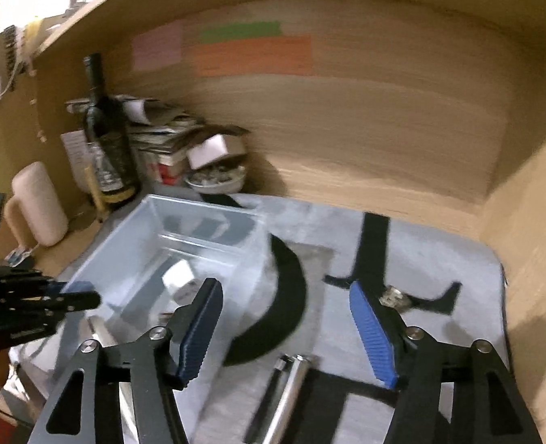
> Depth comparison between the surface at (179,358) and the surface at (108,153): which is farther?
surface at (108,153)
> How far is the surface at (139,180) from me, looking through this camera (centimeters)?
37.9
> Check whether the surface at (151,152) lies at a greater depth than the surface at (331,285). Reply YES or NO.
YES.
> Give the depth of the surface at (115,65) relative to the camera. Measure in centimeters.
41.0
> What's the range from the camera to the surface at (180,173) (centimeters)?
40.0
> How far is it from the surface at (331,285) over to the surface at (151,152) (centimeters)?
33.9
